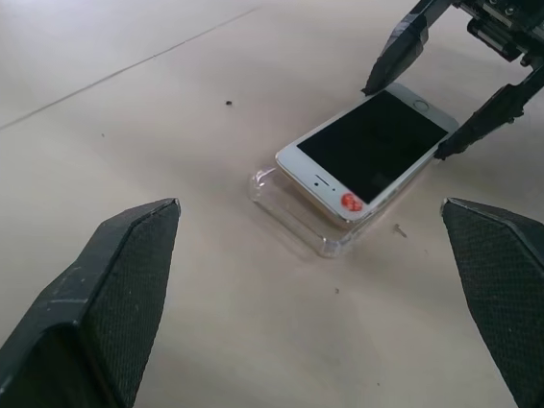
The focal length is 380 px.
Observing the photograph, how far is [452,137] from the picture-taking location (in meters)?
0.218

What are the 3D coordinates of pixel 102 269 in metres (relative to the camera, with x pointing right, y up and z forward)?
(-0.028, -0.011, 0.063)

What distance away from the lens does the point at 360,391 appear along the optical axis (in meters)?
0.128

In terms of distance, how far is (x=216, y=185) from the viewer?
0.601 feet

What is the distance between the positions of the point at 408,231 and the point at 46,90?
0.215 m

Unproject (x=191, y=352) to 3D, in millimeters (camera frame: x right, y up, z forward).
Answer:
(-26, -48, 123)

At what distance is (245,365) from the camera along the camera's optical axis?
0.126m

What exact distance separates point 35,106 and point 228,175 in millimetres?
118

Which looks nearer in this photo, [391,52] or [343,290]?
[343,290]

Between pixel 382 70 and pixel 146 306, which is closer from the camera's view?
pixel 146 306

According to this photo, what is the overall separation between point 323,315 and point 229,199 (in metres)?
0.069

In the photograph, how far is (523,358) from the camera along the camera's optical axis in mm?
68

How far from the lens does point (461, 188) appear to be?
21.0 cm

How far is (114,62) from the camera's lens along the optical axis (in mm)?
248

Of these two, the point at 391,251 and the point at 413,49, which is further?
the point at 413,49

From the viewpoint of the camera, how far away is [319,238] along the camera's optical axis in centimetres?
17.3

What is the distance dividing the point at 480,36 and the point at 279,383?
22.1 centimetres

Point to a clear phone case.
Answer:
(297, 224)
